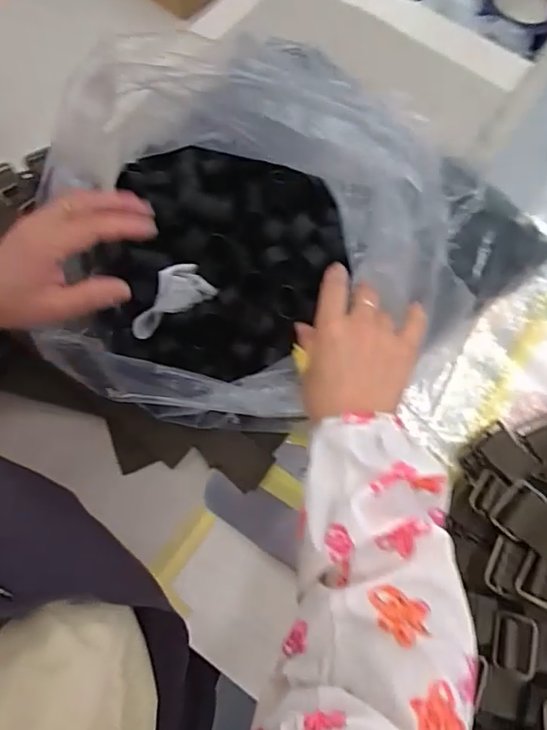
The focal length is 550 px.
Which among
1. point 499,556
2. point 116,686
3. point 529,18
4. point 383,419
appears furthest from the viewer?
point 529,18

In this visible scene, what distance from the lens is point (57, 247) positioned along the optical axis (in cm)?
36.2

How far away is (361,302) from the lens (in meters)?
0.379

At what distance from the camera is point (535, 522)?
431 millimetres

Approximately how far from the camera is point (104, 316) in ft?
1.648

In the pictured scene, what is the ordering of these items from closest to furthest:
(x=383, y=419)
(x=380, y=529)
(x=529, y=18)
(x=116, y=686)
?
(x=116, y=686) < (x=380, y=529) < (x=383, y=419) < (x=529, y=18)

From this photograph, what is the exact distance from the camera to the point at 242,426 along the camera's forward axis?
1.561 feet

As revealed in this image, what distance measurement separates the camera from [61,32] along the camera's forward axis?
74.3cm

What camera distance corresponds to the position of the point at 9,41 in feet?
2.406

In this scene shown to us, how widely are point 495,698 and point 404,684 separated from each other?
0.697ft

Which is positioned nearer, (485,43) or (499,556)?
(499,556)

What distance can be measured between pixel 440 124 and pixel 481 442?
45.8 cm

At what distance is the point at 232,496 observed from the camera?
49.6 centimetres

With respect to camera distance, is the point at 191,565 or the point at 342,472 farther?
the point at 191,565

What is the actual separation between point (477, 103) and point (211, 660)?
0.718 metres

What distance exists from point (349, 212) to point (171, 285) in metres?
0.180

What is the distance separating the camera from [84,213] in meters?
0.364

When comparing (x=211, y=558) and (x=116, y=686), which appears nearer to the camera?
(x=116, y=686)

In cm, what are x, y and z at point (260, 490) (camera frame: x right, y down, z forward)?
(-1.2, 11.4, 49.7)

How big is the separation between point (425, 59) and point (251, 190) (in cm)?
38.8

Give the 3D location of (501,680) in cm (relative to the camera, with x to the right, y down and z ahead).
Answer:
(17.9, 24.7, 42.8)

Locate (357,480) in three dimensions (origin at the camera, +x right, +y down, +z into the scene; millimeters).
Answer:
(48, 66, 311)

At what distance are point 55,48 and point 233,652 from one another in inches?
30.56
